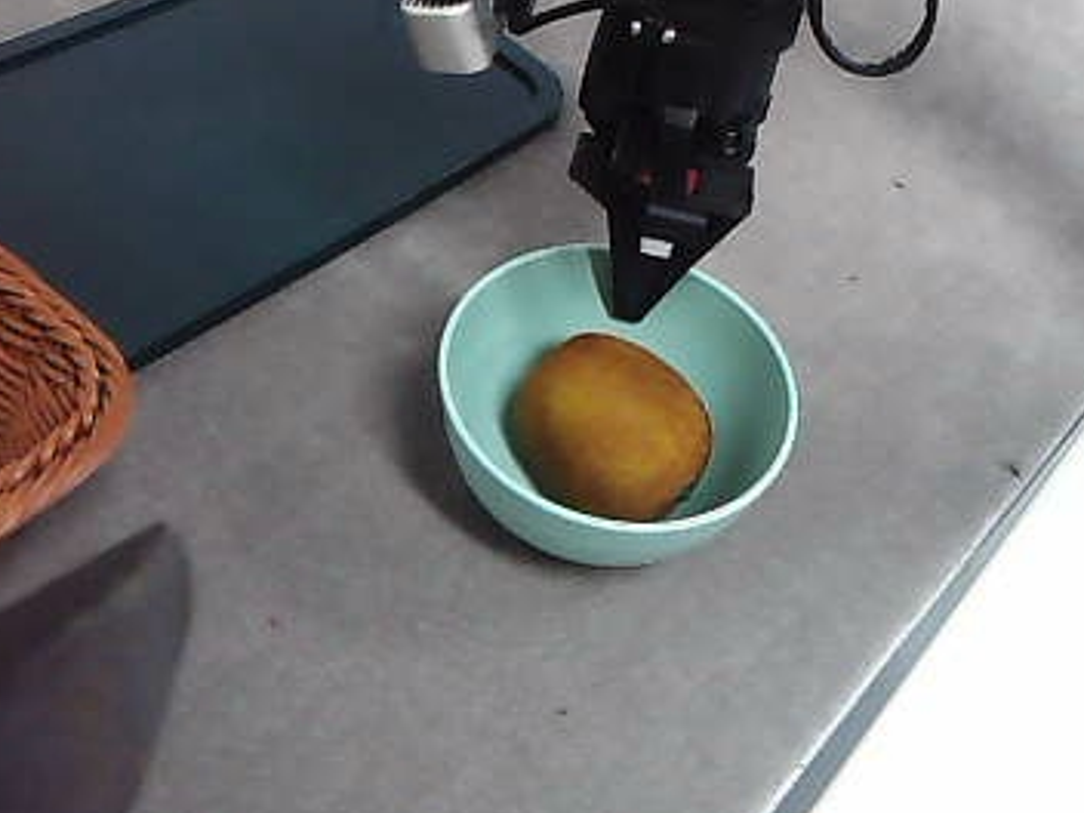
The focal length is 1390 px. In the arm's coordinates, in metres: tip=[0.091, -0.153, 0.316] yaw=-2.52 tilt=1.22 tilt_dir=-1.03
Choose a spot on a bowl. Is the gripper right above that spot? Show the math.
Bowl: at (472, 374)
Going straight down, the gripper lands: below the picture
Gap right in the picture ≈ -0.028 m
Gap up in the picture ≈ 0.256 m
Picture right, in the arm's axes = (cos(yaw), sin(yaw)) = (cos(-2.52), sin(-2.52)) = (-0.813, -0.582)
Picture up, in the arm's axes = (-sin(yaw), cos(yaw)) = (0.582, -0.813)
Move = gap right × picture right + gap up × picture up = -0.028 × (-0.813, -0.582) + 0.256 × (0.582, -0.813) = (0.172, -0.192) m
Target = tip + move = (0.091, -0.153) + (0.172, -0.192) = (0.263, -0.345) m
Distance to move = √(0.172² + (-0.192)²) = 0.258 m
Lined up (within 0.02 m)? 0.258 ≥ 0.02, so no
